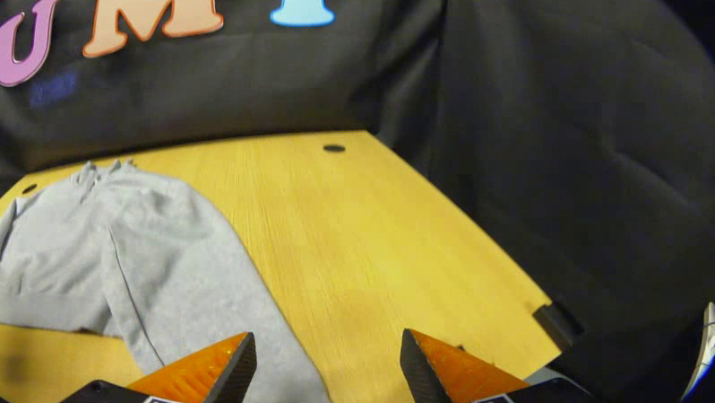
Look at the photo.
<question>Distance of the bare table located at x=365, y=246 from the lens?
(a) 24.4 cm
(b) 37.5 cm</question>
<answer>(b) 37.5 cm</answer>
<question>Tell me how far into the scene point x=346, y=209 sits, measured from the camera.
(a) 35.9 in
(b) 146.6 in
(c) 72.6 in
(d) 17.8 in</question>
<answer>(d) 17.8 in</answer>
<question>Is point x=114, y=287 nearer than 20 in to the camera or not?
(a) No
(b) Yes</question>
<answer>(b) Yes</answer>
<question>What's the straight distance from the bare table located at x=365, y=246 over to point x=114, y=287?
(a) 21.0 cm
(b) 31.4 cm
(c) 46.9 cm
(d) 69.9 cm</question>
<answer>(b) 31.4 cm</answer>
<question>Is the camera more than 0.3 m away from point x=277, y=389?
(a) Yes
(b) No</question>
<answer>(b) No</answer>
